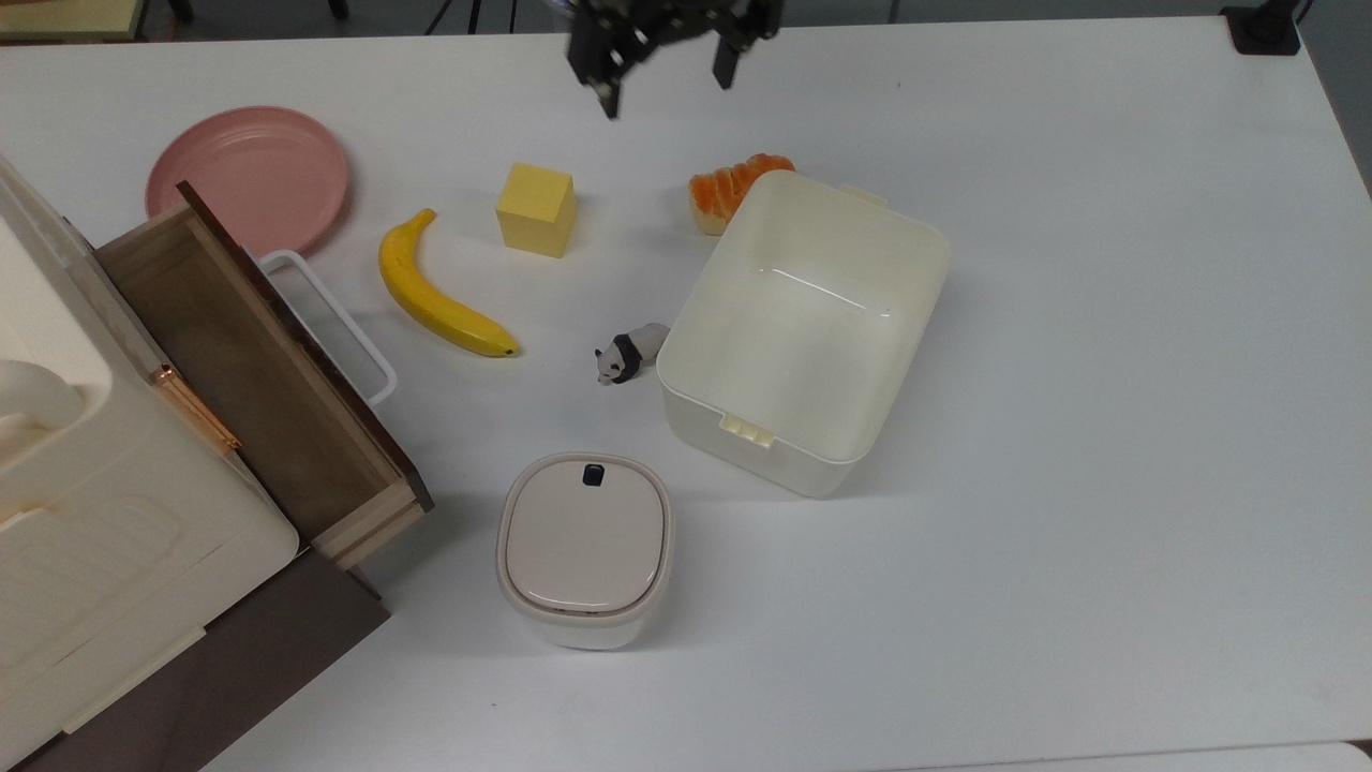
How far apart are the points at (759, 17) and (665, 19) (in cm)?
9.3
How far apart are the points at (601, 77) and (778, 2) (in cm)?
13.1
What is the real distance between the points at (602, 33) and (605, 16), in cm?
1.5
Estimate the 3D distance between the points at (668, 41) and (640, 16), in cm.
3.6
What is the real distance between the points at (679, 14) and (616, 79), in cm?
6.4
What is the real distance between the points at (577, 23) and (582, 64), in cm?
2.6
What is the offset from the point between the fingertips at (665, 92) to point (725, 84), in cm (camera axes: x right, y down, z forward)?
4.4, -0.8, 0.5
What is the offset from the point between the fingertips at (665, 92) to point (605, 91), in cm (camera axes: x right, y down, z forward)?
-4.1, 1.2, -4.0
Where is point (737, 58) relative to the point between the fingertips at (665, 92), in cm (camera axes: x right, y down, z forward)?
5.3, -1.9, -1.7
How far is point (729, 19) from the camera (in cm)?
64.2
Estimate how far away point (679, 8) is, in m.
0.615
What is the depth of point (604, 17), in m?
0.594
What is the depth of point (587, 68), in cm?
62.8
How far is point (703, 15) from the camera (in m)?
0.621
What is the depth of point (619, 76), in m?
0.648
